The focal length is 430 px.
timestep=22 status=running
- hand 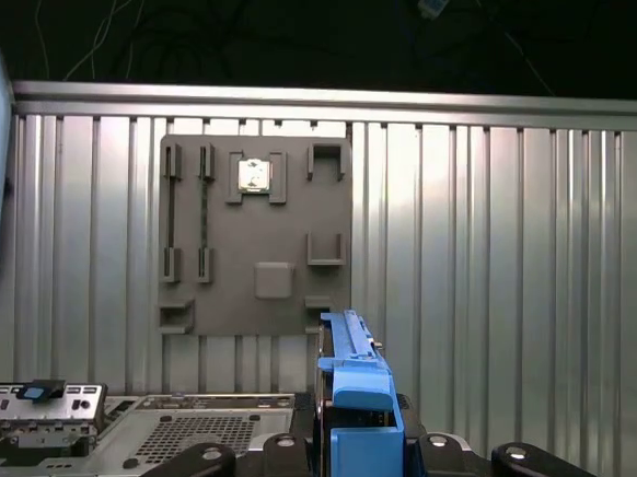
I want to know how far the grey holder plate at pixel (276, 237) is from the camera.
0.471 meters
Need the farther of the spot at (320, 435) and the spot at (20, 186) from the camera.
The spot at (20, 186)
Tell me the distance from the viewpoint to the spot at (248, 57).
1.305 meters
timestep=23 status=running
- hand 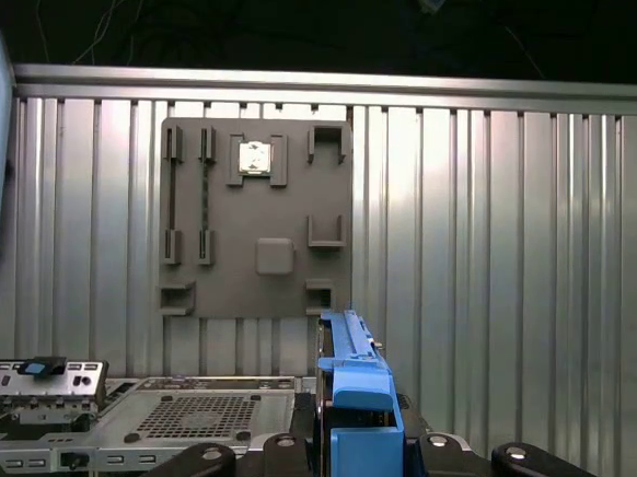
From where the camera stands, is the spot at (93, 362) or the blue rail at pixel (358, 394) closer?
The blue rail at pixel (358, 394)
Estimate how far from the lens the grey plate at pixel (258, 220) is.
0.471 meters
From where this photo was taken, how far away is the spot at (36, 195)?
0.474 meters
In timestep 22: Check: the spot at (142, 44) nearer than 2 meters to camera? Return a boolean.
True
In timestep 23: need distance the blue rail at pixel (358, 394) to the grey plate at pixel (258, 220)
0.359 meters
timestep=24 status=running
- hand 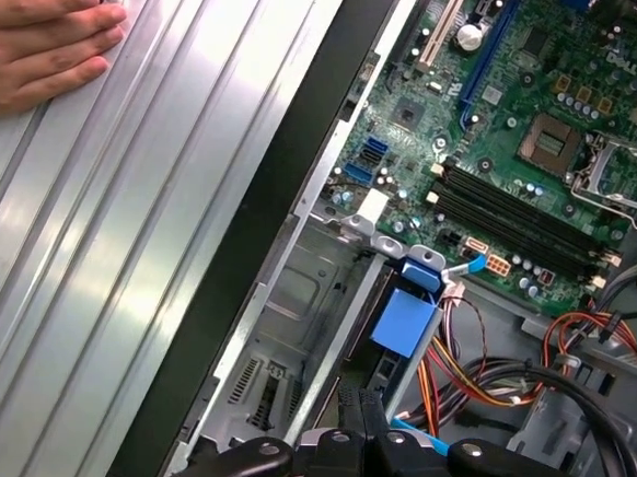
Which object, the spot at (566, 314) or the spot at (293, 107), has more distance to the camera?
The spot at (566, 314)
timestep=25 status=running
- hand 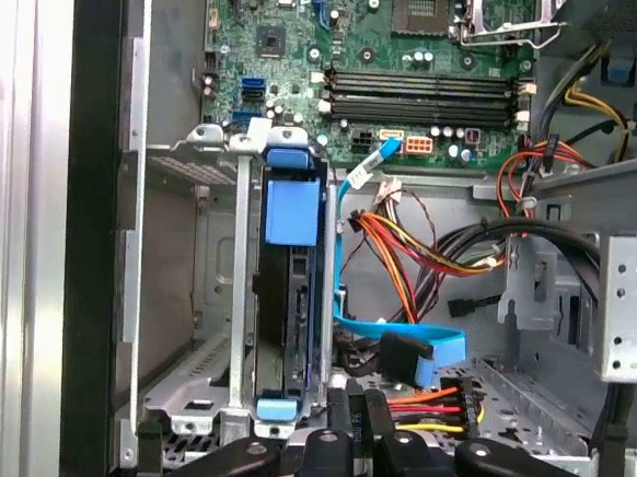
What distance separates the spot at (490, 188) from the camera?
0.324 meters
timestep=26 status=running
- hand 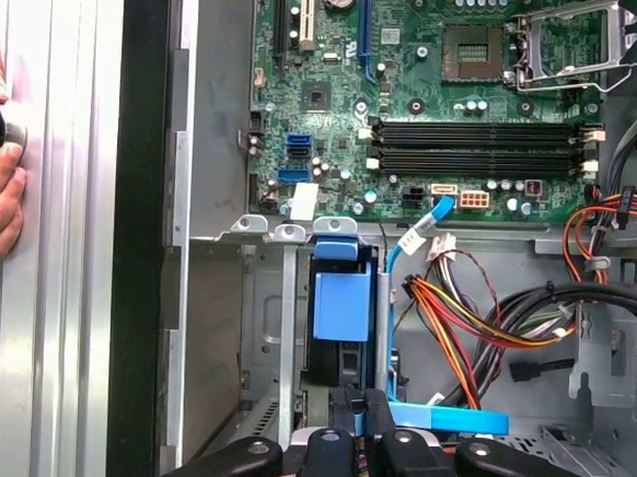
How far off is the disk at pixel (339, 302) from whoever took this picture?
0.169 meters
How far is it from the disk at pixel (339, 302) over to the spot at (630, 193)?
0.207 meters
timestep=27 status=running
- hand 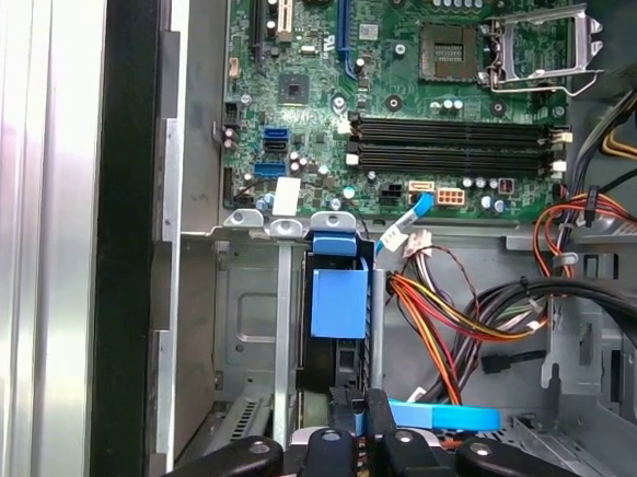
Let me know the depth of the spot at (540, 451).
0.264 meters
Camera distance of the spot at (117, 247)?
0.151 meters
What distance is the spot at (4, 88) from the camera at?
0.331 meters
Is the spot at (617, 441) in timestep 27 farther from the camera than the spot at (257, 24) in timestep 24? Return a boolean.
False
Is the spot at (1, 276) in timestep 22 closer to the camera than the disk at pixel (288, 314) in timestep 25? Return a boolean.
False
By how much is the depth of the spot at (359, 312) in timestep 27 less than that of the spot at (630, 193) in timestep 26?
0.089 meters
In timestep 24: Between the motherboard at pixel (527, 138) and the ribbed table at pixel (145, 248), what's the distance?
0.316 meters
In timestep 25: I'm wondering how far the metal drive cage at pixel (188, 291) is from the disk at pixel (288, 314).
0.154 meters
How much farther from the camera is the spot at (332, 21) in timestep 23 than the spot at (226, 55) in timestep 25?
0.989 meters
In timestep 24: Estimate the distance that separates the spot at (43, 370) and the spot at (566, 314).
0.416 meters
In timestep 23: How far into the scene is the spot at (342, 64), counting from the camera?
1.313 meters
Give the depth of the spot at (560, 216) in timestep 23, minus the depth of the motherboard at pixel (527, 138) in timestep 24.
0.157 meters
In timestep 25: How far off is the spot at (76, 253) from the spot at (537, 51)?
0.339 meters
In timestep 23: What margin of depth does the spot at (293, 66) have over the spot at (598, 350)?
0.824 meters
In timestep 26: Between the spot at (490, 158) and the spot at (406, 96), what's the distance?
0.073 meters
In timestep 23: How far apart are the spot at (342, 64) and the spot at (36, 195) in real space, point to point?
1.039 meters
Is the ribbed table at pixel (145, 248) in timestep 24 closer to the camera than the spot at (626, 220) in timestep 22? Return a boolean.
True
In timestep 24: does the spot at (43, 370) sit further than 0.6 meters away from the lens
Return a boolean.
False
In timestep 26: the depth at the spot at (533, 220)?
0.295 meters
